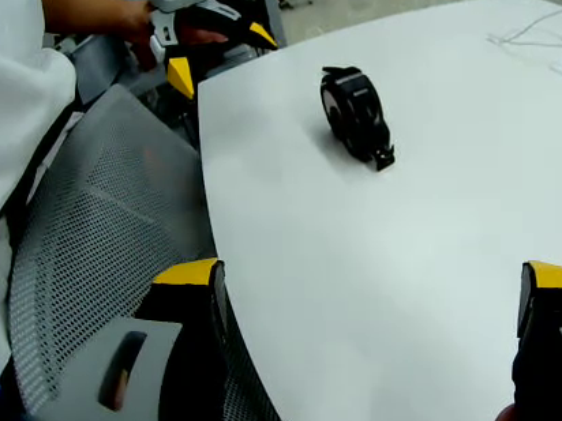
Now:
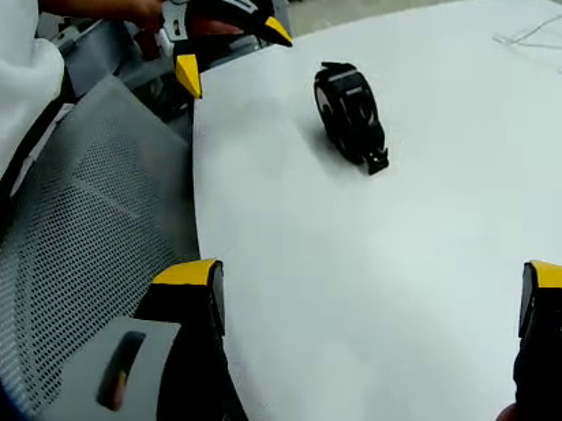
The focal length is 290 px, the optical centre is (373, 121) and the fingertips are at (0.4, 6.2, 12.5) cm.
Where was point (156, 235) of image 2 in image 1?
[171, 237]
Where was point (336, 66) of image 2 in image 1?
[337, 70]
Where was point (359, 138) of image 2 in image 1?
[365, 137]
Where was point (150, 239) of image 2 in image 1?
[167, 242]
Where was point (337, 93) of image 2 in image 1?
[345, 95]
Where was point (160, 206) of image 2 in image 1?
[173, 209]
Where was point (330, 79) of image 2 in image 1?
[337, 82]
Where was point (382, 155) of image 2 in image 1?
[389, 152]
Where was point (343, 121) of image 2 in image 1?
[350, 121]
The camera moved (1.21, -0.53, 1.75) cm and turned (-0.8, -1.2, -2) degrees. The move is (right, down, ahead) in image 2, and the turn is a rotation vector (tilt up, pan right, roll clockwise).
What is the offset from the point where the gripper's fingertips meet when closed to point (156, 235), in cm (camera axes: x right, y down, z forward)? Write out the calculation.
In image 1: (171, 237)
Lens distortion: too large to triangulate
Estimated depth ~ 21.4 cm
Right of the camera ~ -21.9 cm
Down from the camera ~ 11.5 cm
Offset = (right, down, depth) - fingertips = (-21.9, 11.5, 21.4) - (0.4, 6.2, 12.5) = (-22.3, 5.3, 8.9) cm
Between the fingers? no
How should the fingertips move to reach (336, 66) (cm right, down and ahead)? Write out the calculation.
In image 1: (337, 70)
Lens distortion: small
Corrected for the turn = (337, 70) rotated by (0.8, 1.2, 2) degrees = (345, 65)
Disparity in x = 345 - 336 = 9 px, too small to triangulate
Estimated depth ~ 31.0 cm
Right of the camera ~ -4.1 cm
Down from the camera ~ -6.0 cm
Offset = (right, down, depth) - fingertips = (-4.1, -6.0, 31.0) - (0.4, 6.2, 12.5) = (-4.5, -12.2, 18.5) cm
Between the fingers? no
